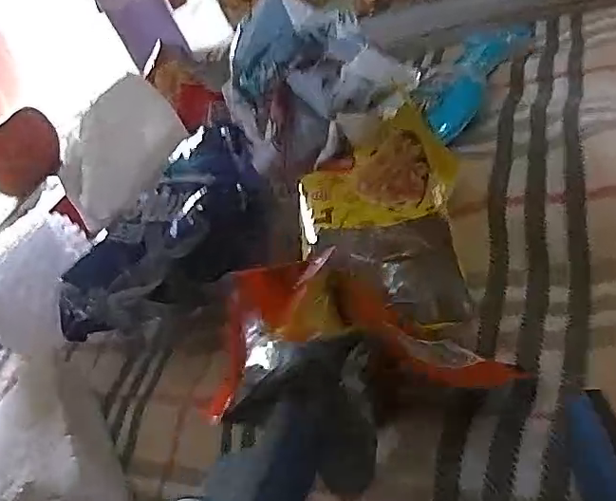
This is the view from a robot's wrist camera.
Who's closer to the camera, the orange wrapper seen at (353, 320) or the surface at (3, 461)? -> the orange wrapper seen at (353, 320)
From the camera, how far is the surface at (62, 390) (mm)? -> 205 mm
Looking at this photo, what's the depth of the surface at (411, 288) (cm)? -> 15.7 cm
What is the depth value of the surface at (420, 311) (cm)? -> 15.8 cm
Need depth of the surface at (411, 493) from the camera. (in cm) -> 13.4 cm
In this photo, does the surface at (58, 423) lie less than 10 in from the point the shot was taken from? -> yes
